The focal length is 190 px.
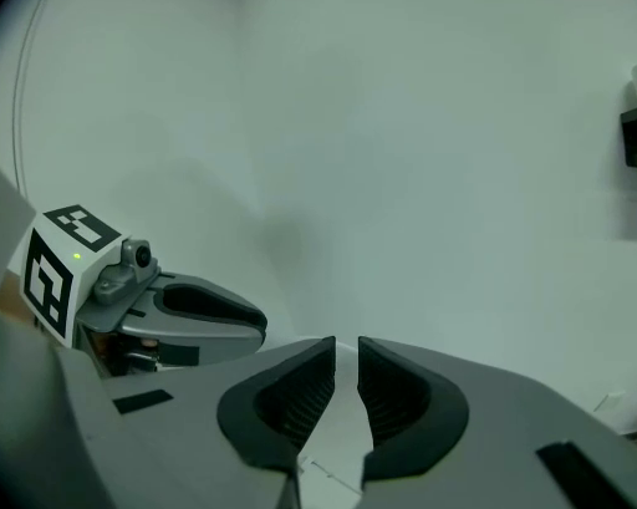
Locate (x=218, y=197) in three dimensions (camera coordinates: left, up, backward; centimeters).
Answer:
(34.0, 18.8, -59.3)

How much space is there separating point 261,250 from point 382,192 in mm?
508

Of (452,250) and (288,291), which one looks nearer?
(452,250)

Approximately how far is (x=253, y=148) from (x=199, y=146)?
7.87 inches

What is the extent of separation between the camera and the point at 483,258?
0.987 ft

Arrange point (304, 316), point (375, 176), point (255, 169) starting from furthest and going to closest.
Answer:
point (304, 316), point (255, 169), point (375, 176)

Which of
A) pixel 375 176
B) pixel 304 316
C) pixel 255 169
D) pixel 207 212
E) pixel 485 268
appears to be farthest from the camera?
pixel 304 316

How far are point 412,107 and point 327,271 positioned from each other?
1.679 ft

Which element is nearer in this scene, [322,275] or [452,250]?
[452,250]

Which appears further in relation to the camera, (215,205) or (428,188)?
(215,205)

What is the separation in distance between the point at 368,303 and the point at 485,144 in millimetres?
498

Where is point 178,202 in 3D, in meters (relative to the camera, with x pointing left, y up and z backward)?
(0.426, 0.152, -0.501)

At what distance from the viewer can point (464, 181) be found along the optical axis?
283mm

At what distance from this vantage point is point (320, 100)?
1.394ft

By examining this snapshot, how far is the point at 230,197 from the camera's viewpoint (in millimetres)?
626

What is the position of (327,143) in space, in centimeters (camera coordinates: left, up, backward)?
(-1.9, 29.6, -45.8)

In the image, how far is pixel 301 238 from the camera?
646mm

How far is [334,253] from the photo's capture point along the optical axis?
57.3 cm

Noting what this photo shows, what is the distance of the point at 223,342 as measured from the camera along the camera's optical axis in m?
0.111

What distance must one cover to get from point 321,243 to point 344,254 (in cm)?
8.6

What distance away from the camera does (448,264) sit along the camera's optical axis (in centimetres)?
35.8

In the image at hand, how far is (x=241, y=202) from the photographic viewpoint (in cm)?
65.9

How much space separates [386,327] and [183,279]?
0.544 metres
